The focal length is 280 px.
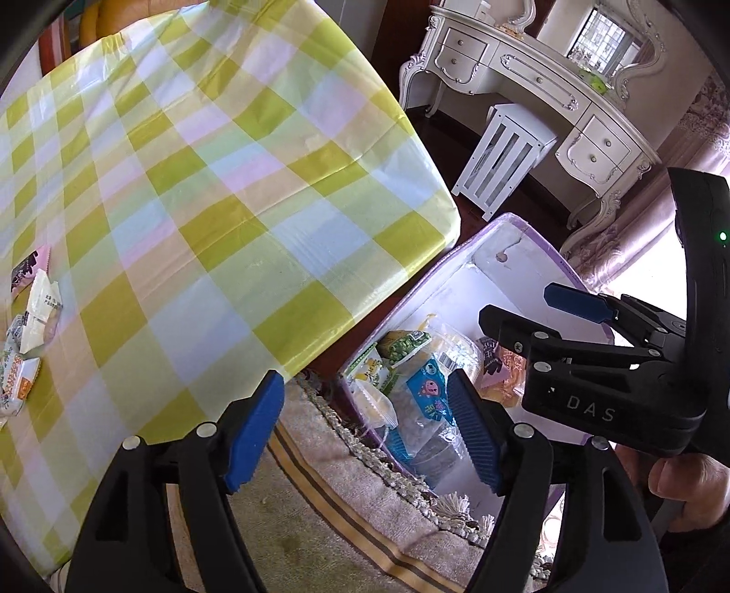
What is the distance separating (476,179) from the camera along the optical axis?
1.071 m

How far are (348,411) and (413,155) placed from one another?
0.230 metres

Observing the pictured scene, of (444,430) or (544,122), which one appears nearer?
(444,430)

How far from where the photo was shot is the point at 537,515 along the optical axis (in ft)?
0.130

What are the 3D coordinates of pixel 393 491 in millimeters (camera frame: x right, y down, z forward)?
(15, 103, 129)

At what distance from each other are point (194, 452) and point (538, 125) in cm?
133.3

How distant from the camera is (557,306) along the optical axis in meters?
0.178

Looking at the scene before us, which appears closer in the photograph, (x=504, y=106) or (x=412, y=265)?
(x=412, y=265)

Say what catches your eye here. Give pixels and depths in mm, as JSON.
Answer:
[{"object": "table", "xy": [228, 183], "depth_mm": 212}, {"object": "fringed striped rug", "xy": [365, 511], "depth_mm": 110}]

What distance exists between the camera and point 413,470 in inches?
10.16

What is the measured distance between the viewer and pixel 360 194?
0.772 feet

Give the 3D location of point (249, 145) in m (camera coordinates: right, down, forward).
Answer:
(-0.119, -0.161, 0.236)

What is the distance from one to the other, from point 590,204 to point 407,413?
1.665 meters

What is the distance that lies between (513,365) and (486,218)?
1.045 m

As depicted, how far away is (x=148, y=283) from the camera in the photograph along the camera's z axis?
162 millimetres

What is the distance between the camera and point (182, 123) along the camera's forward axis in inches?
9.01

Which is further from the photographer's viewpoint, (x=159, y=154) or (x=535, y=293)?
(x=535, y=293)

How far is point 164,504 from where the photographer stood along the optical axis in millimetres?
50
